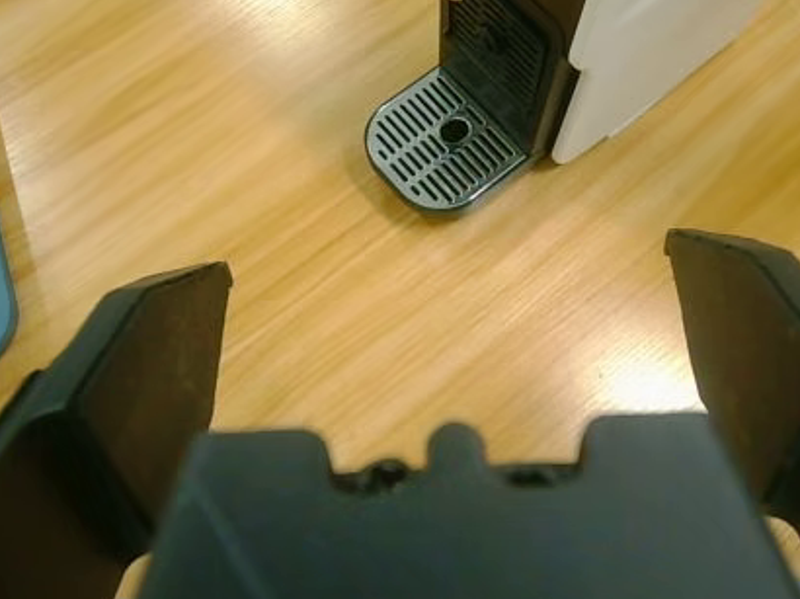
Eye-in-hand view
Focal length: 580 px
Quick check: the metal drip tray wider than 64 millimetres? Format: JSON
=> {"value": true}
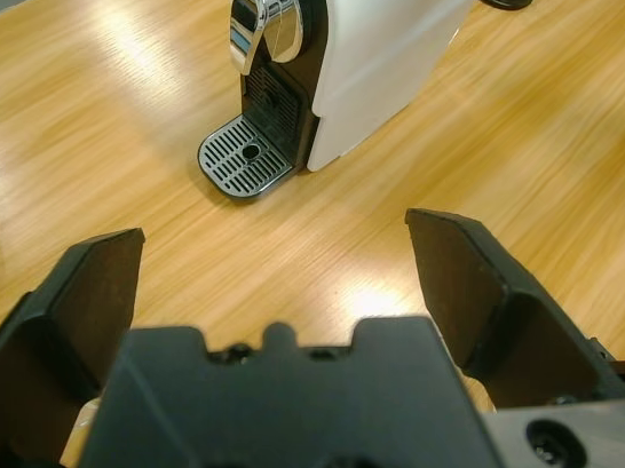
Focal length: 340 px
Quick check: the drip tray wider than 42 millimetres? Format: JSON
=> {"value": true}
